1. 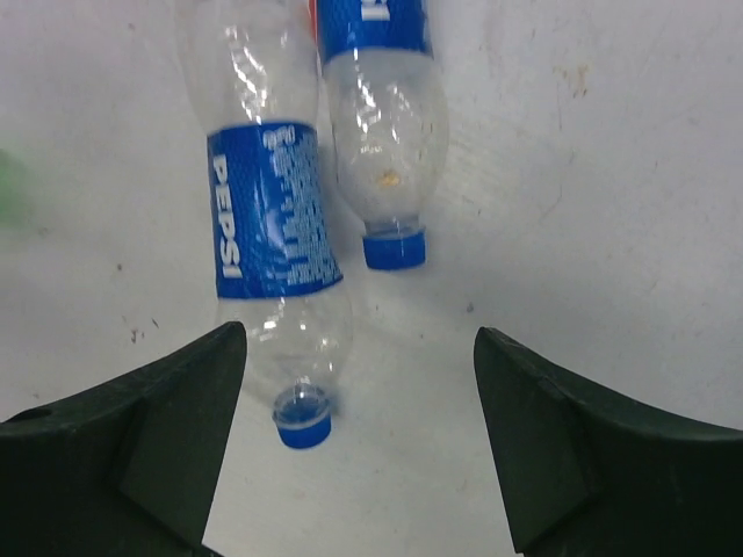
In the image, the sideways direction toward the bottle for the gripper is left.
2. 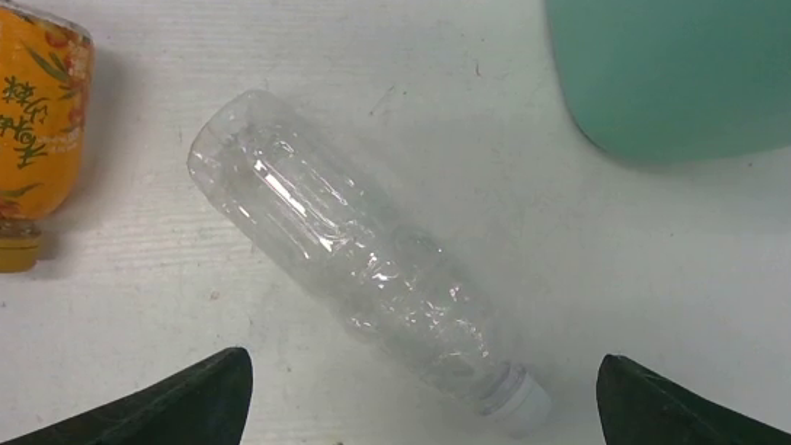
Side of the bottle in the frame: left.
